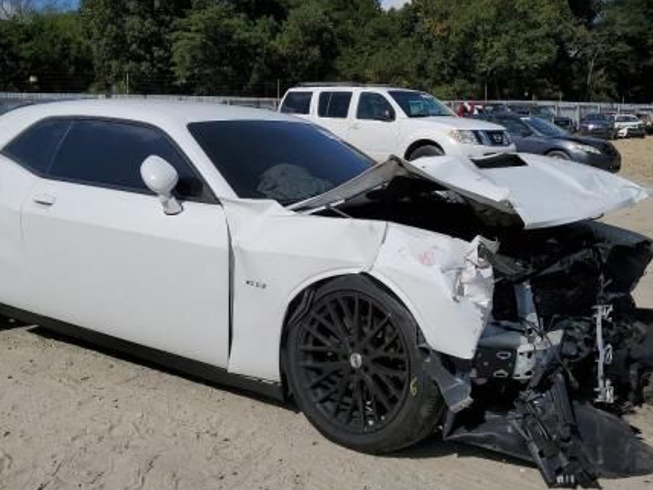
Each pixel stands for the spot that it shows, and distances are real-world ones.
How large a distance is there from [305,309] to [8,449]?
149cm

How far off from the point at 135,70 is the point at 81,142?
175 ft

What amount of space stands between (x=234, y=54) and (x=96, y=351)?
4938 cm

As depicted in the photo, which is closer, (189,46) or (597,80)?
(189,46)

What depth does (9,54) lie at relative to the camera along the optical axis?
5368cm

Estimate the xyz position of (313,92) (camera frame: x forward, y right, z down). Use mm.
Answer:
(15874, -254, -2920)

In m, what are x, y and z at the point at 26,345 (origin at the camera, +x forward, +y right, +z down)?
(5.10, -1.89, 0.63)

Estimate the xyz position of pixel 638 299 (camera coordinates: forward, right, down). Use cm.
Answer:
(674, 250, 44)

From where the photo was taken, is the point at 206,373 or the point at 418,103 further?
the point at 418,103

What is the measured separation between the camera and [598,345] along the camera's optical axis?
3875mm

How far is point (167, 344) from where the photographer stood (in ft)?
13.6

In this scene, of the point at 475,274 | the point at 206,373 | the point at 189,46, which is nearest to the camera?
the point at 475,274

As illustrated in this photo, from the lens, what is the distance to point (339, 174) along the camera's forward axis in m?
4.62

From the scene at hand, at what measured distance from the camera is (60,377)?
456cm

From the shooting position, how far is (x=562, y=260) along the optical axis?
13.2 ft

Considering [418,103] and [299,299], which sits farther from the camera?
[418,103]

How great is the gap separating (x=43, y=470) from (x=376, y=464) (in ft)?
4.71

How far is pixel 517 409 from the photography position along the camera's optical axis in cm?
352

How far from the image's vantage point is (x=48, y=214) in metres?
4.50

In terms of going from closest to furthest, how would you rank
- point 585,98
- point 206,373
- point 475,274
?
point 475,274 < point 206,373 < point 585,98

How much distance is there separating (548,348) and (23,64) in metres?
56.4

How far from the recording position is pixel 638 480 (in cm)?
357

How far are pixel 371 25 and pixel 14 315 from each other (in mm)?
67969
